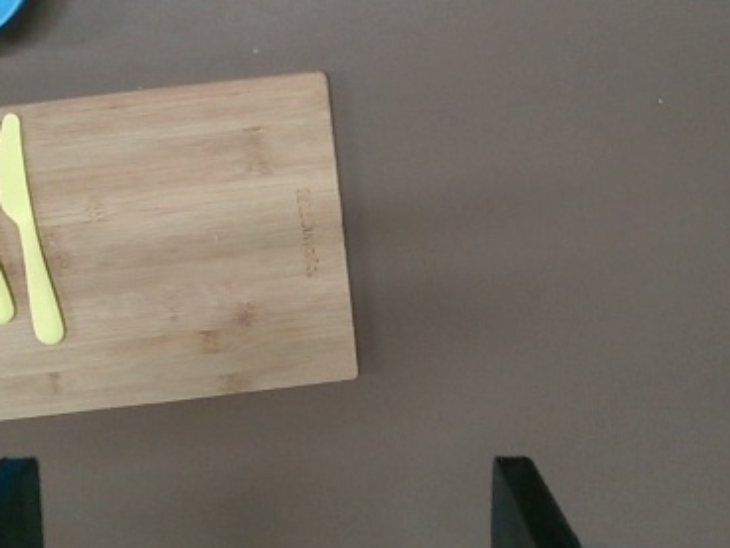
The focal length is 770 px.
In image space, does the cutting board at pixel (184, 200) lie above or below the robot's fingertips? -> above
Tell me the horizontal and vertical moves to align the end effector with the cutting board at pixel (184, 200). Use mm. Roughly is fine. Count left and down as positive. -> 88, -15
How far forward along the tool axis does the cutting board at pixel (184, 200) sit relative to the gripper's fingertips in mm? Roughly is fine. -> 406
